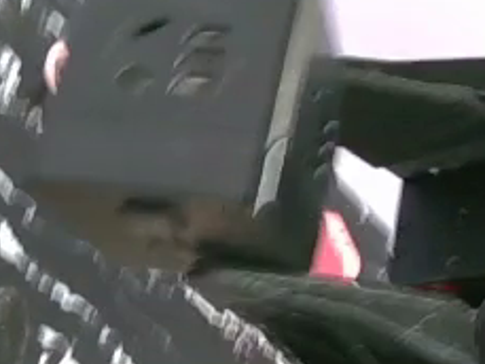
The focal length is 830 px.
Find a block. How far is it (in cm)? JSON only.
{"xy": [189, 121], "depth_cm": 17.7}
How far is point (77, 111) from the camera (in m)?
0.182
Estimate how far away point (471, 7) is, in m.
0.824
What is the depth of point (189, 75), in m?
0.180
